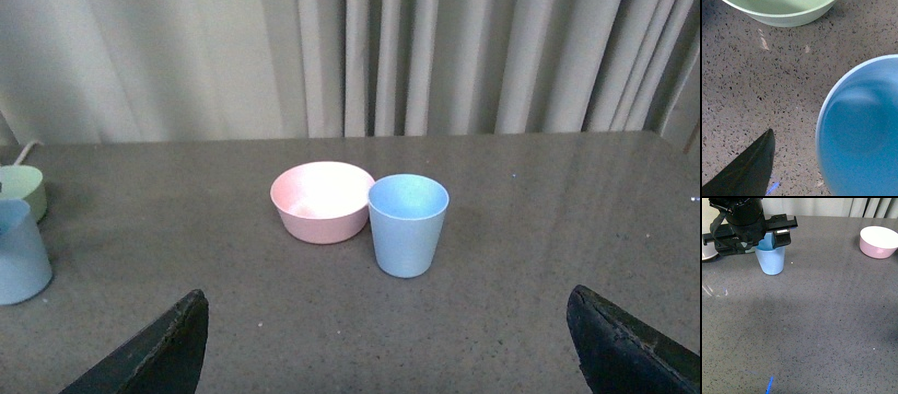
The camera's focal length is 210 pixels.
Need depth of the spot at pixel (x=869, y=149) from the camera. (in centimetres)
16.5 centimeters.
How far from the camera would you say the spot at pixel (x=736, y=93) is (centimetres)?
17.6 centimeters.
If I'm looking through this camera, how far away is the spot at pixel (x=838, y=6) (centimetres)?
18.1 centimeters.
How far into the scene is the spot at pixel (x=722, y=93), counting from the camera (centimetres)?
17.6 centimeters.
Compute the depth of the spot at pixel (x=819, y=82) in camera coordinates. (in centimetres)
17.5 centimeters.
